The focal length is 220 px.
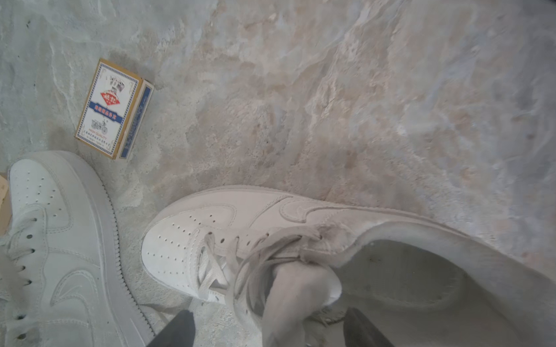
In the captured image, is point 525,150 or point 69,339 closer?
point 69,339

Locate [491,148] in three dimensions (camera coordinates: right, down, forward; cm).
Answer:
(18.0, -1.9, 19.7)

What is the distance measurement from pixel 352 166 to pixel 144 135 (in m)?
0.220

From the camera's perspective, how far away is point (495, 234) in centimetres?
19.3

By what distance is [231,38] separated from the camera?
0.230m

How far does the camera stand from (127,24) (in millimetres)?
246

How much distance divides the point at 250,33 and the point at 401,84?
149 millimetres

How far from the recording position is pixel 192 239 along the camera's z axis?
0.541ft

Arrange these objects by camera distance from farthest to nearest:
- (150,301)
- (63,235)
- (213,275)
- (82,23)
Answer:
(82,23), (150,301), (63,235), (213,275)

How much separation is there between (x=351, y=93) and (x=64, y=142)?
323mm

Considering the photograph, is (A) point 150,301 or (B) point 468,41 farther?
(A) point 150,301

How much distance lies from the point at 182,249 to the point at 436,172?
22.3 cm

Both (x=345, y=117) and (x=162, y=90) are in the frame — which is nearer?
(x=345, y=117)

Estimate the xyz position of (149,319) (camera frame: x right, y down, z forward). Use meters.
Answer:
(-0.144, 0.153, 0.233)

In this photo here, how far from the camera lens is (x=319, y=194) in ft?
0.701

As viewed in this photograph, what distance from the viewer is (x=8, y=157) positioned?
0.873 feet

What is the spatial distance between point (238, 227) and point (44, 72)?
30.9 cm

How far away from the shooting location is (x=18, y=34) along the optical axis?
0.266 m

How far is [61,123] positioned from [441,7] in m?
0.404

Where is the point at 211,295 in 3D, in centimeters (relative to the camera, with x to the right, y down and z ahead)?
(-4.8, 8.3, 15.3)

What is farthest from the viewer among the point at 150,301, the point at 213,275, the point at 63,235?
the point at 150,301

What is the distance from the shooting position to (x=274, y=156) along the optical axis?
0.221m

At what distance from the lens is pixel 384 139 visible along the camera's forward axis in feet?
0.682
